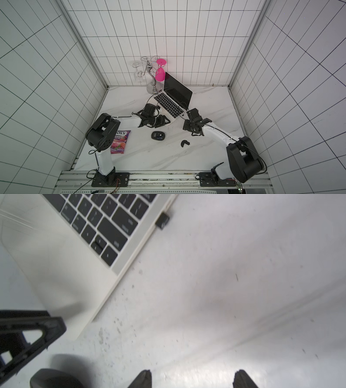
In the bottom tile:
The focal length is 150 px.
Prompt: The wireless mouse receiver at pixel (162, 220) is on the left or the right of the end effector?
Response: left

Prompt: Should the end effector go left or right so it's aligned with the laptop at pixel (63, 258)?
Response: left

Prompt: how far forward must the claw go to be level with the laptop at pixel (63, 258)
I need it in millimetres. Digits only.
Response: 124

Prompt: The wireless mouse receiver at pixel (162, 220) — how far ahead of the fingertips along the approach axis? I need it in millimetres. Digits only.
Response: 101

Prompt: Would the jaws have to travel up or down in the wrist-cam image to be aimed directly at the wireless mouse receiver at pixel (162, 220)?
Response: up

